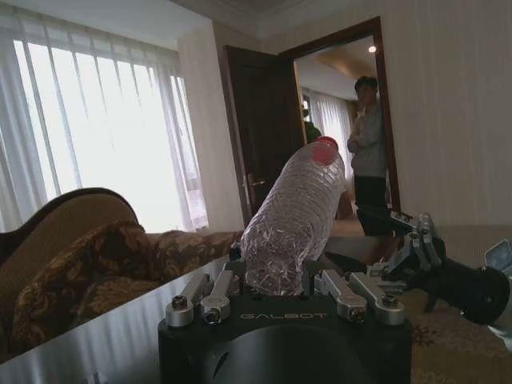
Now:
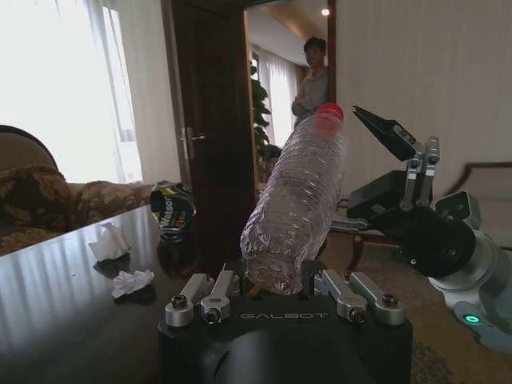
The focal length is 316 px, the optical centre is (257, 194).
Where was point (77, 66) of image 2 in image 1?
[150, 128]
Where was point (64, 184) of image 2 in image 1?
[144, 235]
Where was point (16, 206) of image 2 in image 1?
[107, 257]
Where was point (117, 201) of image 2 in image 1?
[189, 249]
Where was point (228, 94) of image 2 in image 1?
[284, 139]
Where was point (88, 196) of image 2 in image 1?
[164, 245]
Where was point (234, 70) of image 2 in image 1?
[287, 116]
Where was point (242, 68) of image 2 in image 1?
[296, 114]
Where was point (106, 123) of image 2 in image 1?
[175, 175]
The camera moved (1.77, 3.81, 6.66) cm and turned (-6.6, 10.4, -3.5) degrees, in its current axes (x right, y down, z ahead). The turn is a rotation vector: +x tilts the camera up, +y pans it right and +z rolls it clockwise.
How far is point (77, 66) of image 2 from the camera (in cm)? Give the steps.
In image 1: (150, 128)
Lens distortion: small
Corrected for the turn = (150, 128) rotated by (6.6, -10.4, 3.5) degrees = (82, 72)
Disparity in y = 72 - 66 = 6 px, too small to triangulate
Depth by eye ≈ 254.9 cm
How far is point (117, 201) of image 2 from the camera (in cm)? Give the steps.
In image 1: (189, 249)
Lens distortion: small
Corrected for the turn = (189, 249) rotated by (6.6, -10.4, 3.5) degrees = (125, 208)
Disparity in x = 125 - 117 = 8 px, too small to triangulate
Depth by eye ≈ 150.5 cm
